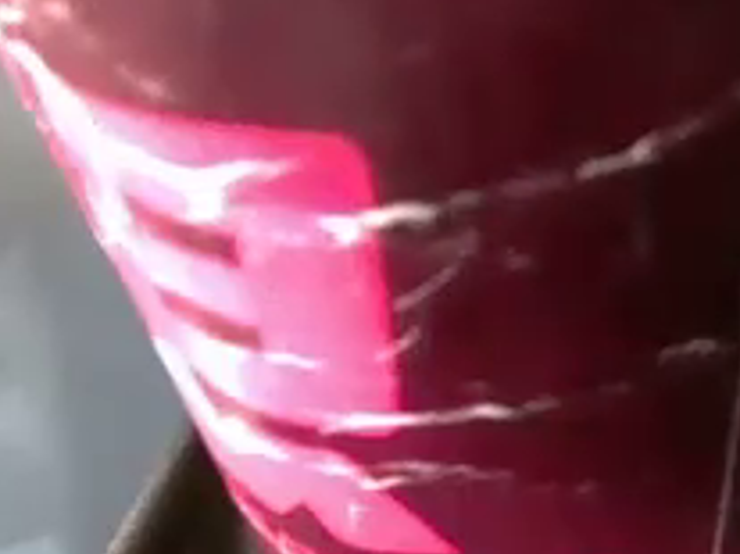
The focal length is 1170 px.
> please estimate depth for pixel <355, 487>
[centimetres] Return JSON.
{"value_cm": 6.2}
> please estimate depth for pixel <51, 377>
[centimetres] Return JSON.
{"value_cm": 21.1}
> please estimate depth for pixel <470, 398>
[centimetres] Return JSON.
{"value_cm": 5.5}
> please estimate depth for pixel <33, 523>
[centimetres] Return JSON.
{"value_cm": 19.4}
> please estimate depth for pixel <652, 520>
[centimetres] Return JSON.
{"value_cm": 6.2}
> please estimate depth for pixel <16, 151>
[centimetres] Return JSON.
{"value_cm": 24.8}
